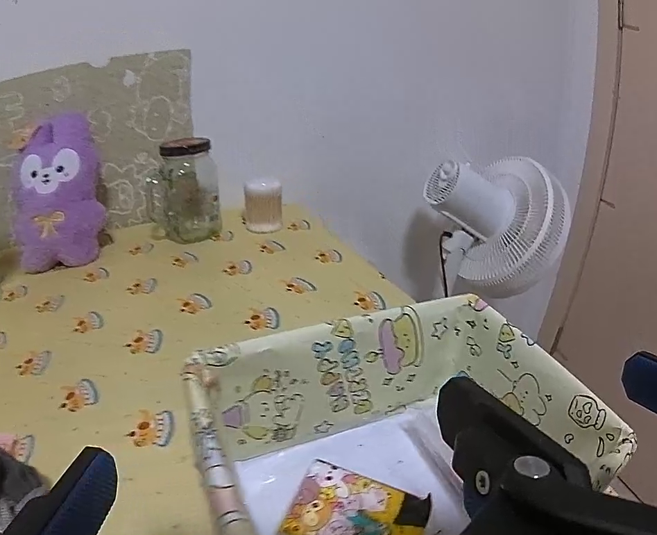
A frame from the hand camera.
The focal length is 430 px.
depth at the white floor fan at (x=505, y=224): 75.5 centimetres
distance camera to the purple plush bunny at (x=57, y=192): 48.5 centimetres
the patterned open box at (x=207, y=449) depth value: 15.6 centimetres
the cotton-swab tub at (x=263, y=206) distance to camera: 61.8 centimetres
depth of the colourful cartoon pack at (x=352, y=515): 19.5 centimetres
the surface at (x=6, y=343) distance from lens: 35.8 centimetres
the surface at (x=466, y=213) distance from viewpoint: 74.0 centimetres
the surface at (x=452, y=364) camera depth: 29.4 centimetres
